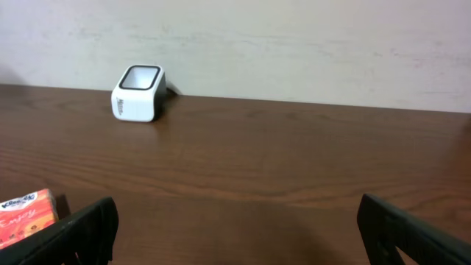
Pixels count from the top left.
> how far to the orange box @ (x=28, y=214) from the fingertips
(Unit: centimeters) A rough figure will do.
About 28 centimeters
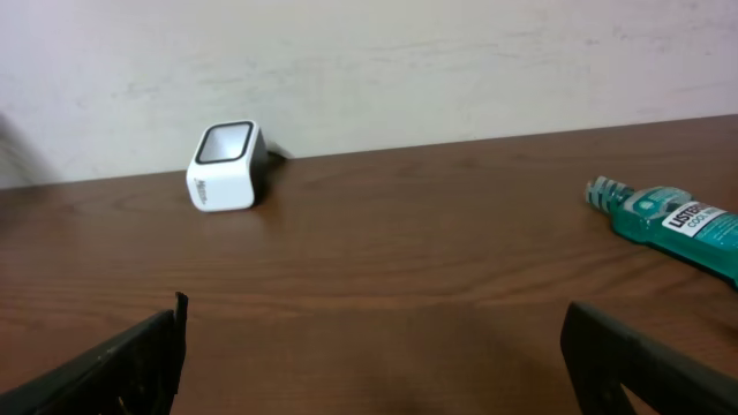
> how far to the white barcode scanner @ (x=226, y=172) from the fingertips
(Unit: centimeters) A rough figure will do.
About 42 centimeters
